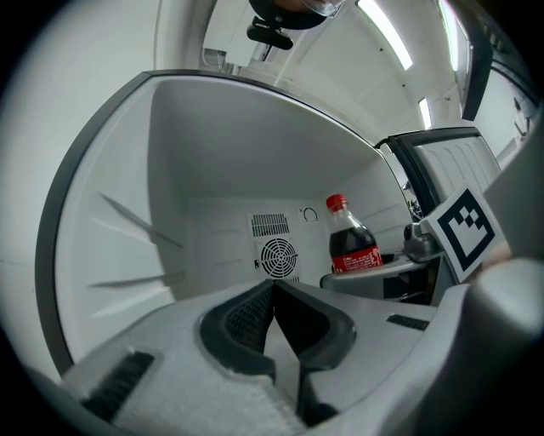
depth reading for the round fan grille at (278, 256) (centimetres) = 26.1
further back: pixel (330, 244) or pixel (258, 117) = pixel (330, 244)
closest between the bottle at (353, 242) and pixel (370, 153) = bottle at (353, 242)
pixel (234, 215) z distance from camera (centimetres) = 25.1
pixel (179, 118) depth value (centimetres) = 8.9
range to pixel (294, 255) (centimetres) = 27.7
